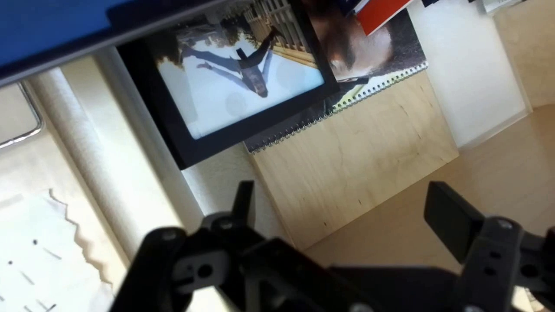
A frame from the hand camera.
The distance from the camera to the surface at (x=384, y=228) exceeds that to the surface at (x=88, y=83) by twenty-four centimetres.
The distance from the camera to the surface at (x=357, y=119) exceeds that to the surface at (x=91, y=95) by twenty-nine centimetres.
The distance from the camera to the surface at (x=540, y=17) exceeds that to the surface at (x=15, y=289) by fifteen centimetres.
In this image, the depth of the surface at (x=357, y=211) is roughly forty-six centimetres.
